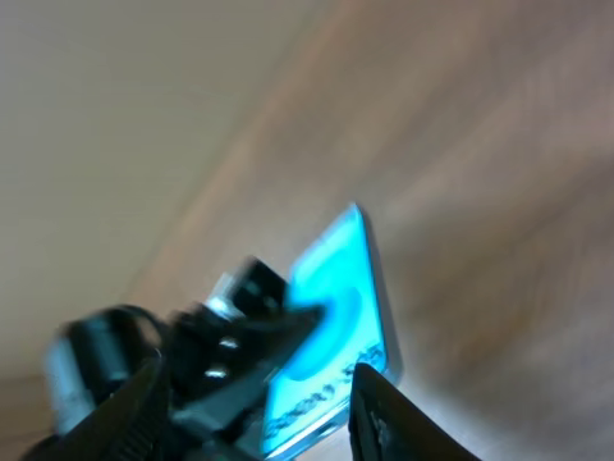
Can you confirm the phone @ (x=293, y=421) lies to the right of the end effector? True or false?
true

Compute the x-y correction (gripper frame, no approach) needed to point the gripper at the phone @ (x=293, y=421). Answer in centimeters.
1.4 centimeters right, 7.2 centimeters down

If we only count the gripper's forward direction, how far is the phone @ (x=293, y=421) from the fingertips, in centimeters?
approx. 5.1 centimeters

